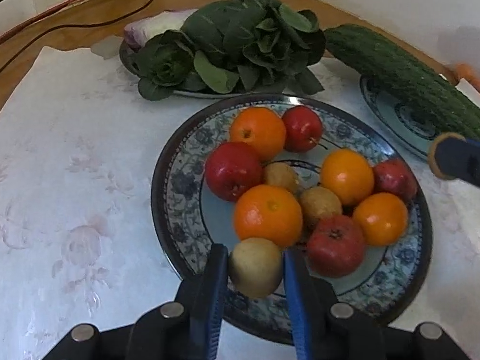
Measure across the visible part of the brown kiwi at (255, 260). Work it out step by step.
Physical size ≈ 2.6 cm
Edge pixels: (255, 237), (255, 299)
Size in the image = 299 − 237 = 62 px
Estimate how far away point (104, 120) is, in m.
0.20
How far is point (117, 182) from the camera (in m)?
0.17
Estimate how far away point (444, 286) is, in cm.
16.2
